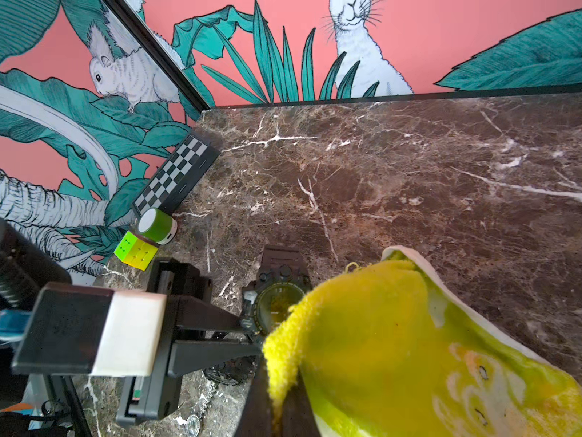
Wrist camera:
Prompt: the depth at the spot at column 255, row 89 (centimeters)? Answer in JSON.
Response: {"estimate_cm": 61.4}

Prompt: I want the one farther from the camera, the spot at column 449, row 355 or the spot at column 370, row 140. Answer in JSON.
Response: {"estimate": "spot at column 370, row 140"}

Prompt: How far back from the lens is the spot at column 358, row 255 (centimeters)? Answer in JSON.
Response: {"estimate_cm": 33.8}

Prompt: Can you tell if the spot at column 525, row 174 is closer to the camera than the spot at column 378, row 142? Answer in JSON.
Response: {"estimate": true}

